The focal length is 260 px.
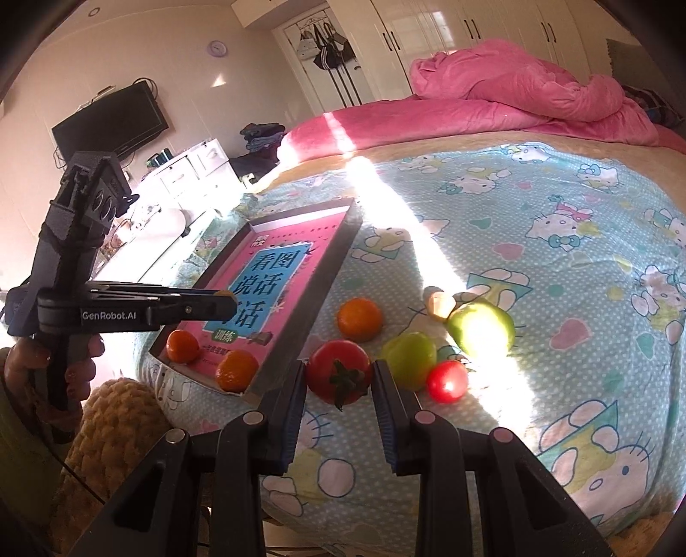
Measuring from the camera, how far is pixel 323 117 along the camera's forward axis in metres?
0.86

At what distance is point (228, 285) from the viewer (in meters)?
0.38

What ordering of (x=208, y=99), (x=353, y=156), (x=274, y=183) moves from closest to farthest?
(x=353, y=156) → (x=274, y=183) → (x=208, y=99)

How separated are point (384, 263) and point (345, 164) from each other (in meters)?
0.45

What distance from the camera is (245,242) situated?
45.9cm

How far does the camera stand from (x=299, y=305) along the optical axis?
0.25 meters

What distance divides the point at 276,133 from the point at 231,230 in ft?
6.50

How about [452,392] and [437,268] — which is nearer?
[452,392]

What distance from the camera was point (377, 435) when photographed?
165 mm

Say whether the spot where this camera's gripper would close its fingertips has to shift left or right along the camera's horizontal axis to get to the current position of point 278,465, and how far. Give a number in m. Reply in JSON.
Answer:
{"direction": "left", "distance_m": 0.019}

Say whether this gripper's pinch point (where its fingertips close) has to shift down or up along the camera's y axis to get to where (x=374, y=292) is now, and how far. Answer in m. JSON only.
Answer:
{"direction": "up", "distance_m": 0.044}

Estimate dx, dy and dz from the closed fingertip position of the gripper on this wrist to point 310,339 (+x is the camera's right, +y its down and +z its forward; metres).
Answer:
(-0.030, 0.003, 0.127)

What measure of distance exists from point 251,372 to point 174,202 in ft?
4.82

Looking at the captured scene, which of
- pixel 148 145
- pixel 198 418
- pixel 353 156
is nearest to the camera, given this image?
pixel 198 418

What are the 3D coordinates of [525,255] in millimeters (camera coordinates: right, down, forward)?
(190, -46, 219)

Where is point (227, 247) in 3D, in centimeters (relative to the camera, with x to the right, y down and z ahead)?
(-19.8, -9.2, 42.8)

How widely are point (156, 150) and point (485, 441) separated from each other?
6.889 feet

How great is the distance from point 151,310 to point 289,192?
55.6 centimetres

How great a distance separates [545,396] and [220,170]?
1.85 m

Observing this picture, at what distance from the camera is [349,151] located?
74.8cm

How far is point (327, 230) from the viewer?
0.38 m

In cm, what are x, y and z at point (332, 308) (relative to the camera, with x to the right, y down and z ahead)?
(-0.7, 0.8, 27.1)

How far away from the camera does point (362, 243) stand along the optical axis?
33.6 centimetres

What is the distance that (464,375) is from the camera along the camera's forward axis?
0.16 meters

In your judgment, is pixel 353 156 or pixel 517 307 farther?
pixel 353 156

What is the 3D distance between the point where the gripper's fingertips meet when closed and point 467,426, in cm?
9.4
